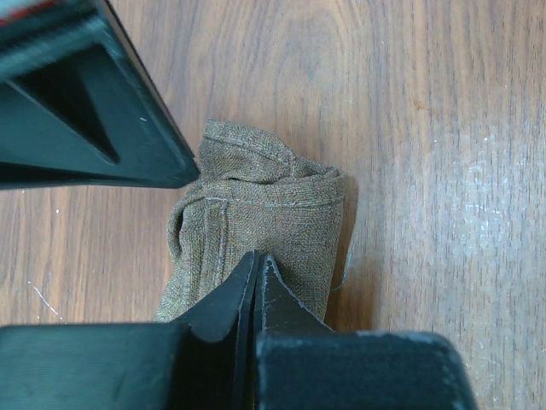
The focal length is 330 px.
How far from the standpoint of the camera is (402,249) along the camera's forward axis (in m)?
0.144

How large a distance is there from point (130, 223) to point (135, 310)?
0.050m

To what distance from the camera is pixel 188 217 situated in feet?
0.514

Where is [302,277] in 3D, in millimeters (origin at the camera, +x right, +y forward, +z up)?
(10, 142, -29)

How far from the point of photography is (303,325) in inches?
2.97

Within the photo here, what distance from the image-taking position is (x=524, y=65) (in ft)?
0.438

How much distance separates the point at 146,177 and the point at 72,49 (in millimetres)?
56

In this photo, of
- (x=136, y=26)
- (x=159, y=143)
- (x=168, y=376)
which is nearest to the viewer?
(x=168, y=376)

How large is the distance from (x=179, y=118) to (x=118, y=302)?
0.113 m

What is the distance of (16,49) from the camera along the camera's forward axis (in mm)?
64

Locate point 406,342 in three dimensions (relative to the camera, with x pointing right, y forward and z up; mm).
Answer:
(13, 33, -14)

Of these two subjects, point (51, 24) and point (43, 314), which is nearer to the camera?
point (51, 24)

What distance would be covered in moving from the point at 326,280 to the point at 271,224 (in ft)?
0.111

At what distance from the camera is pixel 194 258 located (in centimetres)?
15.7

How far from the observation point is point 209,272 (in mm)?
156

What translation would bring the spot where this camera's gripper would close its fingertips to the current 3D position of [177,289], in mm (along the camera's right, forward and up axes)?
(-41, 13, -15)

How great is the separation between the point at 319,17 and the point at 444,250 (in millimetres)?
126

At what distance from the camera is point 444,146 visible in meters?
0.141

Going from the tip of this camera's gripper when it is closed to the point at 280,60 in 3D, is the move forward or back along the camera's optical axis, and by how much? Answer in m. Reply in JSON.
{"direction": "forward", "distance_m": 0.022}

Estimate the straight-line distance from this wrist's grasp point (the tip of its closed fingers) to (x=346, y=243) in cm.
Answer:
4.0

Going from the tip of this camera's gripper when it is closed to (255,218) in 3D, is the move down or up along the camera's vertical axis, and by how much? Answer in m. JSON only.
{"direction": "up", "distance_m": 0.020}

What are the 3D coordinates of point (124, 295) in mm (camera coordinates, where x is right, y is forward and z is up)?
(-89, 192, -51)

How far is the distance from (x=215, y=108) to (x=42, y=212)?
0.467 feet

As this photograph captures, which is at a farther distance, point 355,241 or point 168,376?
point 355,241

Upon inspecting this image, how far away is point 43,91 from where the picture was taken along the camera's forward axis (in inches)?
2.99

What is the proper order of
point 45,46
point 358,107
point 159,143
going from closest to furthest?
point 45,46 < point 159,143 < point 358,107

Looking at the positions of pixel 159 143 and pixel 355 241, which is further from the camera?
pixel 355 241
